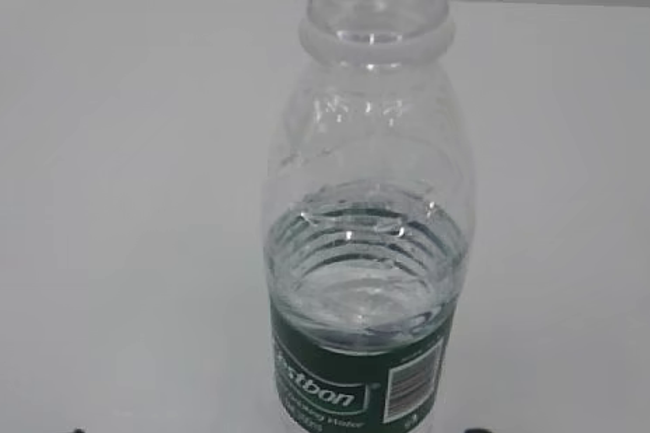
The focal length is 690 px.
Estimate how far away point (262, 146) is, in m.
0.384
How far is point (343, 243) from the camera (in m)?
0.178
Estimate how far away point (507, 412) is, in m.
0.264
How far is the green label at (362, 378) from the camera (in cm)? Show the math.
Real span ≈ 5.2 cm
Opposite edges: (276, 373), (437, 383)
Span in the image = √((437 − 276)² + (383 − 373)²) = 161 px
Depth = focal length × real span ÷ span in the image = 690 × 5.2 ÷ 161 = 22.3 cm
